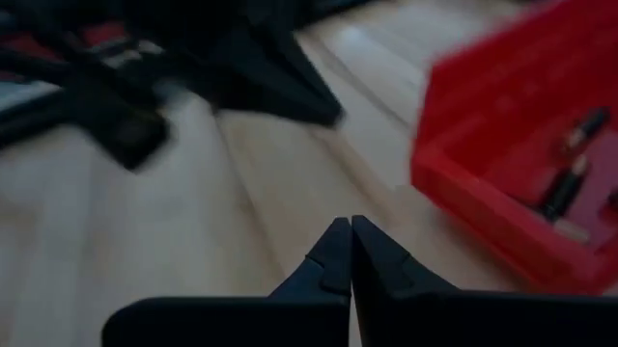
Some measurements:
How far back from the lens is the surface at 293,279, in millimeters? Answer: 64 millimeters.
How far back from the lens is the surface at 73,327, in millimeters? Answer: 201 millimeters.
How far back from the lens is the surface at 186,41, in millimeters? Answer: 158 millimeters.
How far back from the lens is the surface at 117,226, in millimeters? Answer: 254 millimeters.
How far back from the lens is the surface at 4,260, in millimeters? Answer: 252 millimeters.
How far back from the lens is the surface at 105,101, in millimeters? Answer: 137 millimeters.
